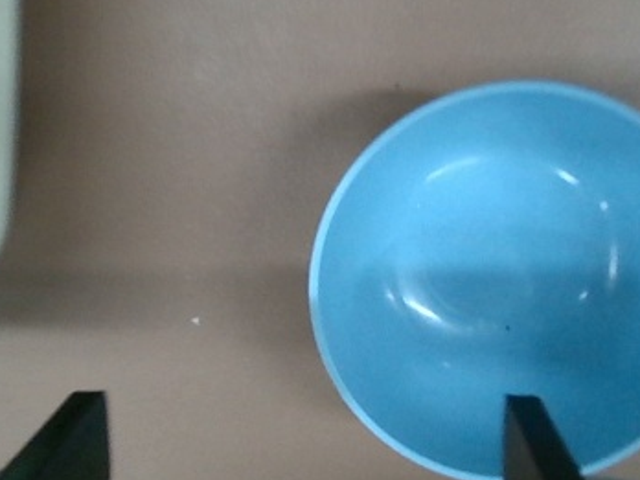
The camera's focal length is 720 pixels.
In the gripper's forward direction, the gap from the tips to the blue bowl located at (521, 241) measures 10.6 centimeters.
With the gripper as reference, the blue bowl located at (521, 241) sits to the right.
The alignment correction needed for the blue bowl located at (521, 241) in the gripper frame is 7.5 centimeters to the right and 2.7 centimeters up.
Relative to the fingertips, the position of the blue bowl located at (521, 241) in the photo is higher.
